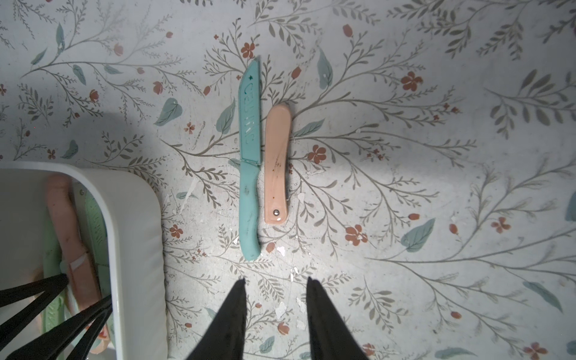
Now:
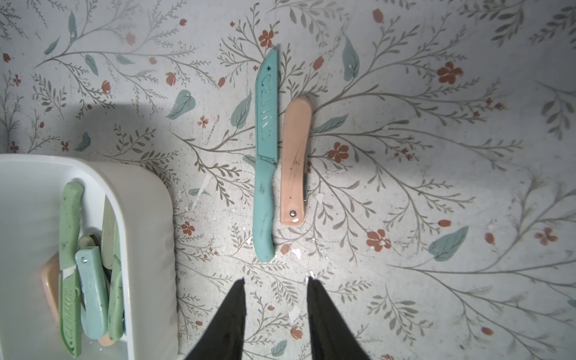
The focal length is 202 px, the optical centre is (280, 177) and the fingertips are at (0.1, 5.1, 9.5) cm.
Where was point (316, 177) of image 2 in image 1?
[298, 177]
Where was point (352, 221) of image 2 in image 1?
[332, 218]
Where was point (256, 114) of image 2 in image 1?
[239, 120]
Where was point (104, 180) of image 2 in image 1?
[93, 185]
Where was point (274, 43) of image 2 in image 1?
[255, 54]
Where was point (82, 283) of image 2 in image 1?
[69, 289]
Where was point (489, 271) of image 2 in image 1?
[455, 259]
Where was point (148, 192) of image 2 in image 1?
[137, 196]
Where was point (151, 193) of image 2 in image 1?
[139, 197]
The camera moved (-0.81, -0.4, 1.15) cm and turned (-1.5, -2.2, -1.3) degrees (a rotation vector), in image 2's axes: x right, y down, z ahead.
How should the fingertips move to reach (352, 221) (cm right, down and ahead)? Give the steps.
In image 1: (332, 218)
Lens distortion: small
With the camera's turn undone = (332, 218) rotated by (1.5, 2.2, 1.3) degrees = (339, 214)
Shift in x = 339 − 352 = -13 px
Pixels from centre = 339 − 280 = 59 px
Depth = (focal length × move right − pixels from centre × move ahead) ÷ shift = (202 × (-0.81) − 59 × 1.15) ÷ (-13) = (-163.62 − 67.85) ÷ (-13) = -231.47 ÷ (-13) = 17.8 cm
Right of the camera ≈ 6.4 cm
Down from the camera ≈ 3.6 cm
From the fingertips = (right, down, depth) − fingertips = (6.4, 3.6, 17.8) − (0.1, 5.1, 9.5) = (6.3, -1.5, 8.3) cm
Is that point where the fingertips would close? no
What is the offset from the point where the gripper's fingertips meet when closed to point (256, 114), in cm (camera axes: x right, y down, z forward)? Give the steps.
In image 1: (239, 120)
Lens distortion: small
With the camera's turn undone = (239, 120) rotated by (1.5, 2.2, 1.3) degrees = (248, 114)
Shift in x = 248 − 256 = -8 px, too small to triangulate
Estimated depth ≈ 17.3 cm
Right of the camera ≈ -2.1 cm
Down from the camera ≈ -5.0 cm
From the fingertips = (right, down, depth) − fingertips = (-2.1, -5.0, 17.3) − (0.1, 5.1, 9.5) = (-2.2, -10.1, 7.8) cm
Is that point where the fingertips would close? no
